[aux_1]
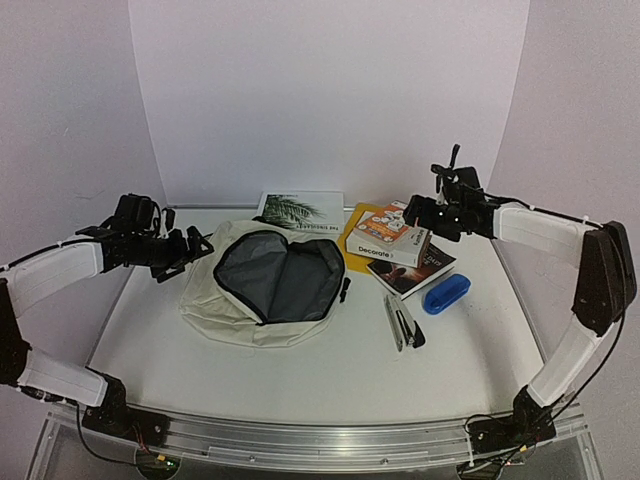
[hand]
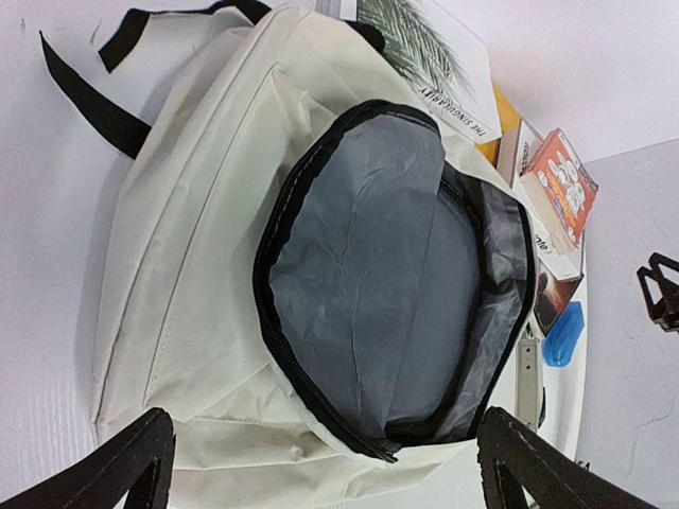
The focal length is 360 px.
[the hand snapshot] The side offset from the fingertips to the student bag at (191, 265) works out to 73 millimeters to the left.
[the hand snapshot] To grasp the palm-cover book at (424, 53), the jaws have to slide right.
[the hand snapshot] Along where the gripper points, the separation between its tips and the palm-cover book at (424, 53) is 355 millimeters.
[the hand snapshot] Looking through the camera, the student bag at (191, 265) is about 178 millimeters away.
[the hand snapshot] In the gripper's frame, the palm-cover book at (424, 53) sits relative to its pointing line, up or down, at 131 millimeters up.
